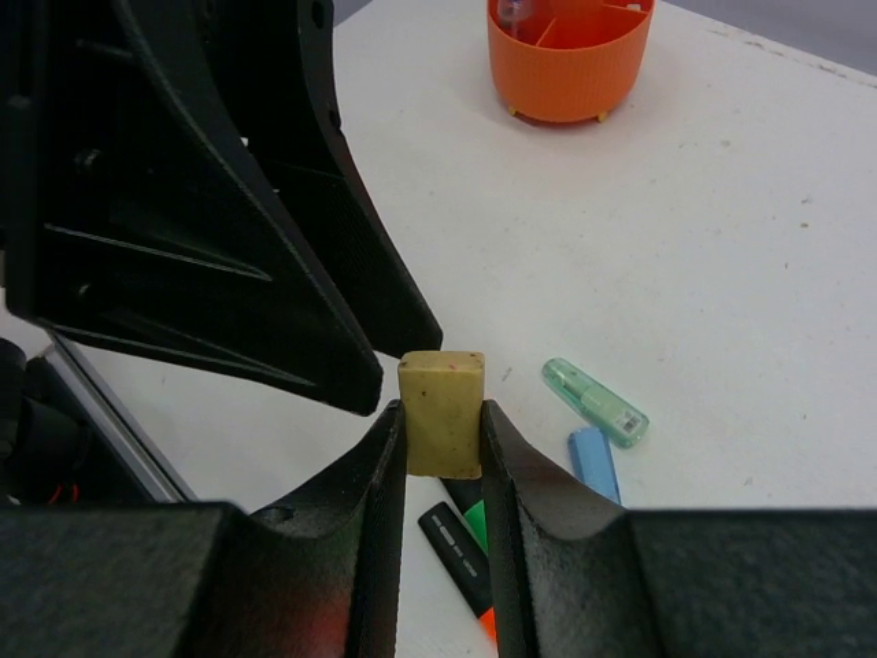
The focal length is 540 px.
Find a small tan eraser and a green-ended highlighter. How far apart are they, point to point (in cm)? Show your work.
Small tan eraser: pixel (440, 383), depth ≈ 13.5 cm
Green-ended highlighter: pixel (595, 403), depth ≈ 38.4 cm
Offset across the image ≈ 11.2 cm
Depth offset = 38.4 - 13.5 = 24.9 cm
Straight-line distance = √(offset across the image² + depth offset²) = √(11.2² + 24.9²) = 27.3 cm
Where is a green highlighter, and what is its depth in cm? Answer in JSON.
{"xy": [467, 496], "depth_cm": 36.1}
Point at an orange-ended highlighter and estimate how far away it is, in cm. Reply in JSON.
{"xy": [452, 542], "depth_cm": 34.8}
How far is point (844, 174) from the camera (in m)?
0.47
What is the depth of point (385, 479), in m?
0.10
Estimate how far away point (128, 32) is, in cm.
10.0
